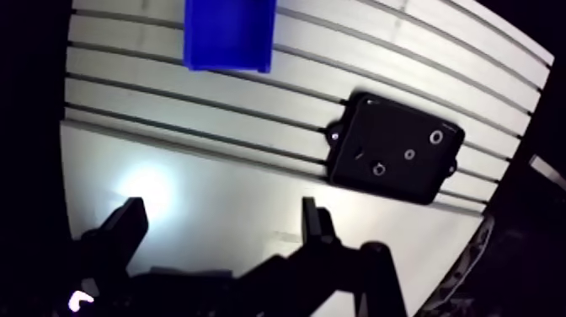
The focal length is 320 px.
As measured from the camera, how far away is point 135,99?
436 mm

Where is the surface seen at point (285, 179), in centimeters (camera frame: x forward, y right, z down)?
(49.3, 0.8, 1.8)

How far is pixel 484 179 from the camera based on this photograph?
52.6 centimetres

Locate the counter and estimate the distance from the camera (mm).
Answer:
(168, 110), 448 mm

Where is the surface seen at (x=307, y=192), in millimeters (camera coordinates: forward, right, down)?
(506, 43, 40)

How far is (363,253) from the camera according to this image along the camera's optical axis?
0.115 metres

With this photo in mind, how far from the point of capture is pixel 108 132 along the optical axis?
451 mm

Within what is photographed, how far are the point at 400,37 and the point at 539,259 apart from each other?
2835 millimetres

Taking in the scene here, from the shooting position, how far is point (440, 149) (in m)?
0.486

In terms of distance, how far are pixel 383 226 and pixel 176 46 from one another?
1.461 ft

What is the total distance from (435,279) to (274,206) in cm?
41.3

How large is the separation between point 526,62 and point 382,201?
36.5 centimetres

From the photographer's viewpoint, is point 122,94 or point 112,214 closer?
point 112,214

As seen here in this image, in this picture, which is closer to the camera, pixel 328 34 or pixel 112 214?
pixel 112 214

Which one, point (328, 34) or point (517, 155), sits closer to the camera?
point (328, 34)

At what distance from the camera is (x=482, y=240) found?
22.39 inches

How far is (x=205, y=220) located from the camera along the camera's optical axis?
0.528m

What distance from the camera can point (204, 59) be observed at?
0.386 m
